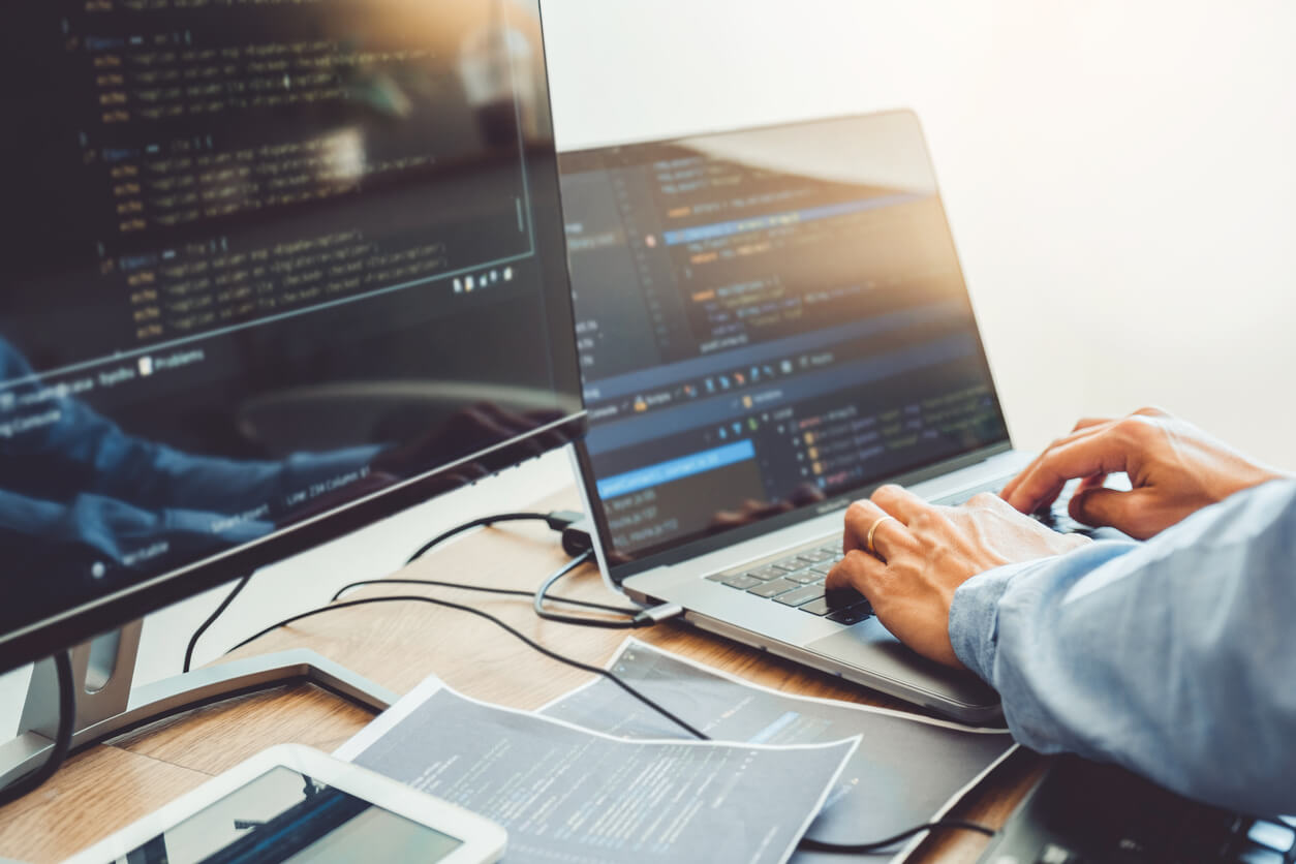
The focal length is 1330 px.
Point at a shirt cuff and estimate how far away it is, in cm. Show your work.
Position in the image: (980, 618)
Edge pixels: (968, 668), (995, 567)
Apparent size = √((995 - 968)² + (668 - 567)²) = 105 px
Actual size ≈ 4.9 cm
Depth = focal length × actual size / apparent size = 1330 × 4.9 / 105 = 62.1 cm
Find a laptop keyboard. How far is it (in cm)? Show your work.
Position in the image: (826, 553)
Edge pixels: (709, 579), (1070, 499)
Apparent size = √((1070 - 709)² + (579 - 499)²) = 370 px
Actual size ≈ 21.1 cm
Depth = focal length × actual size / apparent size = 1330 × 21.1 / 370 = 75.8 cm
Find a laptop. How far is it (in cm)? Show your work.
Position in the image: (773, 376)
Edge pixels: (736, 132), (820, 666)
Apparent size = √((820 - 736)² + (666 - 132)²) = 541 px
Actual size ≈ 34.4 cm
Depth = focal length × actual size / apparent size = 1330 × 34.4 / 541 = 84.6 cm
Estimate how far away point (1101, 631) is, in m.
0.570
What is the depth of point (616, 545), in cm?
78.8
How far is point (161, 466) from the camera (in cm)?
55.4
